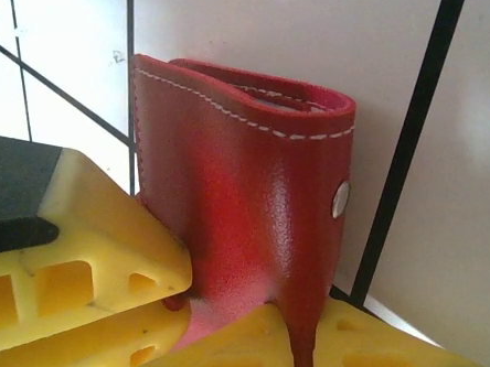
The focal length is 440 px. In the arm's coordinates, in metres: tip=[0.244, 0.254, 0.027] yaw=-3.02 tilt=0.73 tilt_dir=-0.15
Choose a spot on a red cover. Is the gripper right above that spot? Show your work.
Red cover: at (243, 152)
Going straight down, the gripper lands at: (349, 294)
Offset right in the image ≈ -0.006 m
Offset up in the image ≈ 0.040 m
Image right, in the arm's axes = (cos(yaw), sin(yaw)) = (cos(-3.02), sin(-3.02)) = (-0.993, -0.121)
Image up, in the arm's axes = (-sin(yaw), cos(yaw)) = (0.121, -0.993)
Move = offset right * image right + offset up * image up = -0.006 * (-0.993, -0.121) + 0.040 * (0.121, -0.993) = (0.011, -0.039) m
Goal = tip + move = (0.244, 0.254) + (0.011, -0.039) = (0.255, 0.215) m
Length of the move = sqrt(0.011^2 + (-0.039)^2) = 0.041 m
Lined up (within 0.02 m)? 0.041 >= 0.02, so no
